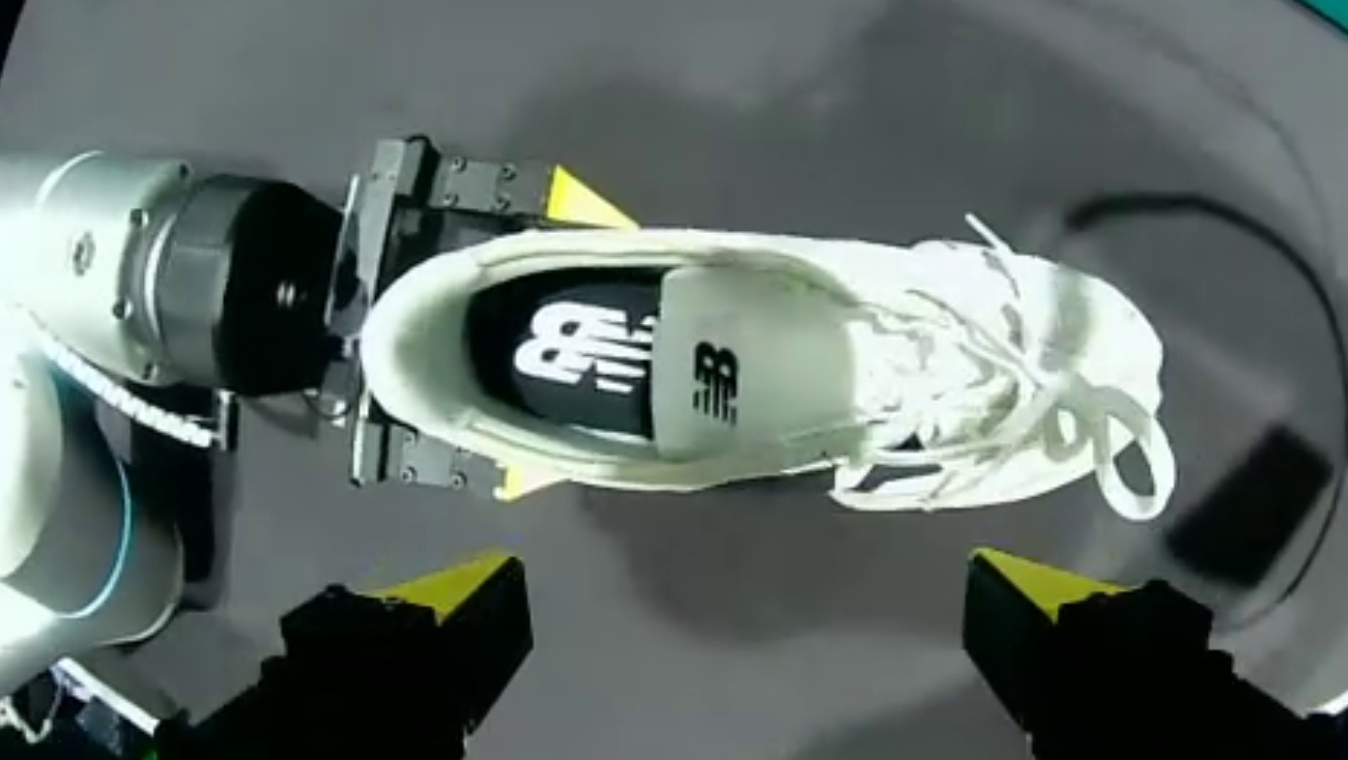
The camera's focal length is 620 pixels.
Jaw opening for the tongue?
The tongue measures 2.2 inches across.
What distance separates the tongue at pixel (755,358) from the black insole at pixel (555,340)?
Going straight from the tongue at pixel (755,358) to the black insole at pixel (555,340) covers 3.3 inches.
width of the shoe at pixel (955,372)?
The physical width of the shoe at pixel (955,372) comes out to 2.6 inches.
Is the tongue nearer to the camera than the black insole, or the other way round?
Between the tongue and the black insole, the nearer to the camera turns out to be the tongue.
